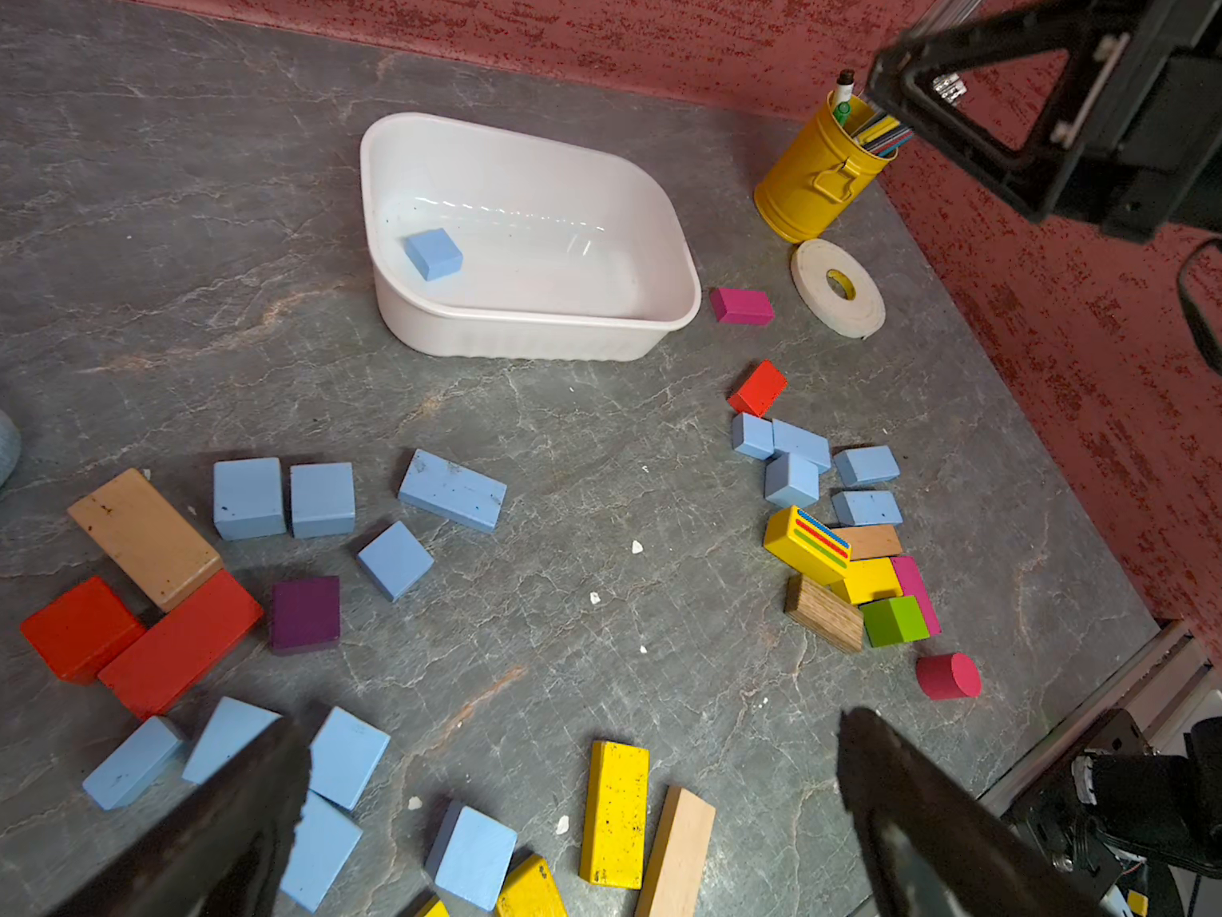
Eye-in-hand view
Question: Tapping the blue cube near (321, 482) on its left side as the camera sees it: will that move the blue cube near (321, 482) away from the wood block near (124, 512)?
Answer: Yes

Question: If the wood block near (124, 512) were pulled directly toward the blue cube near (321, 482), would it move to the left or right in the image?
Answer: Right

